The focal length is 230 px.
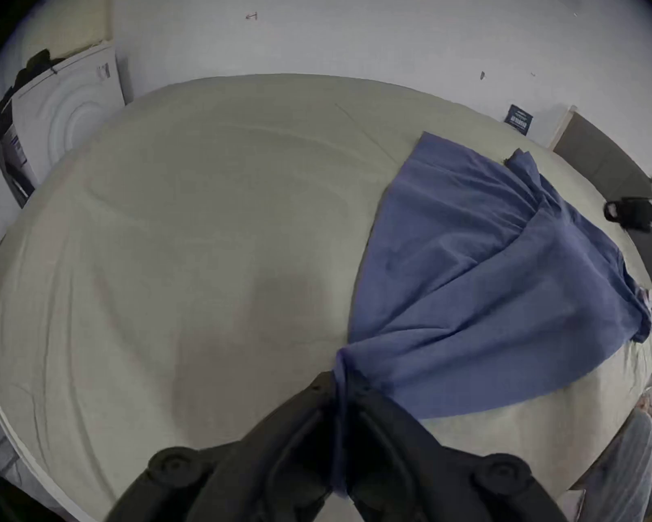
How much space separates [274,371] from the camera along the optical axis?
0.119 m

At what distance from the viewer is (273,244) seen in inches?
6.64

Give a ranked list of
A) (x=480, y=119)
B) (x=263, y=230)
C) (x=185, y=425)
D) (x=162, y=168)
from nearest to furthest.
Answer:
(x=185, y=425) < (x=263, y=230) < (x=162, y=168) < (x=480, y=119)

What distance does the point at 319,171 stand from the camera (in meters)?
0.229

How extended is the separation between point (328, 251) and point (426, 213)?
0.106 meters

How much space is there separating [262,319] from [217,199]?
0.417 feet

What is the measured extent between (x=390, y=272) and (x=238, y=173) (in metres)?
0.180

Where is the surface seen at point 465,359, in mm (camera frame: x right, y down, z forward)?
(92, 65, 125)

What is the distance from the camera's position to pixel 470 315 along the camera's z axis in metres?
0.143

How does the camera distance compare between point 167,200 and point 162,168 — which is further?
point 162,168

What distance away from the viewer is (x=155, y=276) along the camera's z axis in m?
0.145

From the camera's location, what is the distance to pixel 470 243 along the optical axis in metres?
0.184

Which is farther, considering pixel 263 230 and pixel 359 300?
pixel 263 230

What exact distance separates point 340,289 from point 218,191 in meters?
0.151

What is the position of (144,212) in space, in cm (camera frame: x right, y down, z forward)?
(-18.1, -5.2, 18.3)

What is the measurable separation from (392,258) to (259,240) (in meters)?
0.103

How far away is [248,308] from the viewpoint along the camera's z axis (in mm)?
139

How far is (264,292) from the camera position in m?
0.146

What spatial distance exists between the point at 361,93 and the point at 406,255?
561mm

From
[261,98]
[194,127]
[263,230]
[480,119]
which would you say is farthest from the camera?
[480,119]

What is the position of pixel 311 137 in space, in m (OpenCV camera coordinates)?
(-0.021, -0.165, 0.281)

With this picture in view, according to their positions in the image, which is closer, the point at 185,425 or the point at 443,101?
the point at 185,425

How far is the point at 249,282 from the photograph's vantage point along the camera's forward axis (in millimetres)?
149
